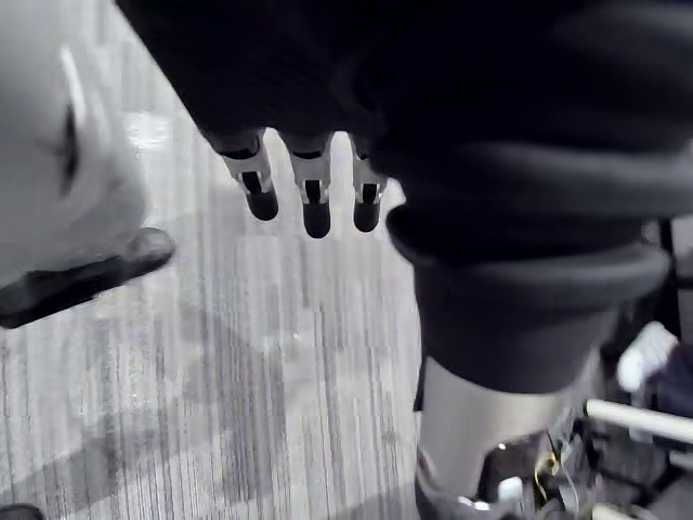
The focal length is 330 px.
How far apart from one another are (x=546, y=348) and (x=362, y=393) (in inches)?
24.93

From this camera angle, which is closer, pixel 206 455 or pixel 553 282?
pixel 553 282

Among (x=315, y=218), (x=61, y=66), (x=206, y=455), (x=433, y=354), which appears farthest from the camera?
(x=206, y=455)

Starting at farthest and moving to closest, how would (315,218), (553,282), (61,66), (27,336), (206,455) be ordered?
1. (206,455)
2. (27,336)
3. (315,218)
4. (61,66)
5. (553,282)

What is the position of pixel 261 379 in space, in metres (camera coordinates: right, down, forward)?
(-0.162, 0.185, 0.566)

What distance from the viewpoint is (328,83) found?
0.067 m

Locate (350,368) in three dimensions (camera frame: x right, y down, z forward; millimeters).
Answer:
(-11, 192, 653)

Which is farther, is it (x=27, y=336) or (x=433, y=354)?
(x=27, y=336)

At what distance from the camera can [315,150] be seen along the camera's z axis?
0.388ft

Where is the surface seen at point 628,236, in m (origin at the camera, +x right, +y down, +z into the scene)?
(0.057, -0.007, 0.070)

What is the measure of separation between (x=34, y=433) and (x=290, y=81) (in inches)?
23.32

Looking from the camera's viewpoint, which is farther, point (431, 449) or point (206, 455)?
point (206, 455)

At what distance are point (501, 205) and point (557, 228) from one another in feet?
0.037

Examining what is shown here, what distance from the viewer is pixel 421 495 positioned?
12.9cm

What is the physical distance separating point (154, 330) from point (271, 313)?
0.175 meters

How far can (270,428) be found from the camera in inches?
22.56

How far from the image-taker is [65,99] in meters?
0.123

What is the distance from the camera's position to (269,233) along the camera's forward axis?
0.578 metres

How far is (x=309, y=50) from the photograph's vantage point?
0.199ft

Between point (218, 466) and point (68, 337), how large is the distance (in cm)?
29.2

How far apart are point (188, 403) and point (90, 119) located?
0.481m

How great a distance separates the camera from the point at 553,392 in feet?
0.295

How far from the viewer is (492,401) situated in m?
0.090
